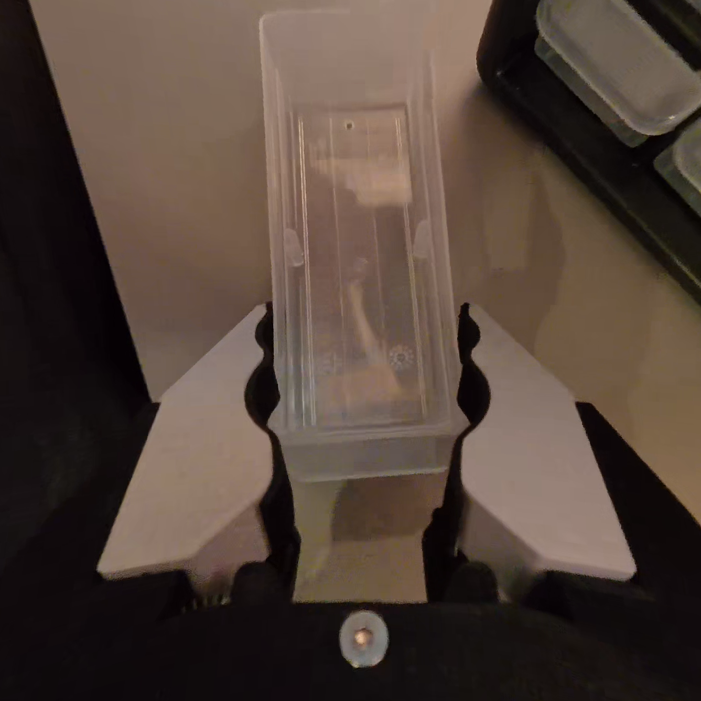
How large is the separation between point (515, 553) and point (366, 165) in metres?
0.148

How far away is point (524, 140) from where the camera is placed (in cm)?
17.2

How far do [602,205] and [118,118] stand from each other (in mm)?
208

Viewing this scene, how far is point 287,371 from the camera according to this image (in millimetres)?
143

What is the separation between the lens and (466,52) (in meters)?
0.174

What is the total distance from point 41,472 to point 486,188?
22.8cm

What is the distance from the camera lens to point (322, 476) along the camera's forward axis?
0.432 ft

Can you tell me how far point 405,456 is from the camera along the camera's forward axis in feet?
0.394

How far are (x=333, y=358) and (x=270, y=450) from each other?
3.23 inches

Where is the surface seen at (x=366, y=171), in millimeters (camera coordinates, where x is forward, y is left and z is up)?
(168, -7, 71)

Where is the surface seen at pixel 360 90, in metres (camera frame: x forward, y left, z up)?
(0.154, -0.004, 0.095)

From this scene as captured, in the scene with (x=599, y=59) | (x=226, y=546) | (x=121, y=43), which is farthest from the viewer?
(x=121, y=43)

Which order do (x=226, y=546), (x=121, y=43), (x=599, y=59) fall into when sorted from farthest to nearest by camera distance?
(x=121, y=43)
(x=599, y=59)
(x=226, y=546)

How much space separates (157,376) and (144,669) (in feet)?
0.492

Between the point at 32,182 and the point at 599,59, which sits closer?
the point at 599,59

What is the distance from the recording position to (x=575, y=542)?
0.205 feet

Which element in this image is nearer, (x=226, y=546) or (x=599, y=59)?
(x=226, y=546)

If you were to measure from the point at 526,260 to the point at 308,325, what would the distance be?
9.4 cm

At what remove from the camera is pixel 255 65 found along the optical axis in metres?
0.182

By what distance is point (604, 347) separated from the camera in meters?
0.169

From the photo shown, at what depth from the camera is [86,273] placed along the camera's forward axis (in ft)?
0.629

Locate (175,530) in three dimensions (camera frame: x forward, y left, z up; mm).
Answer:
(66, 27, -28)

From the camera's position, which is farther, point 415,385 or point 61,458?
point 61,458
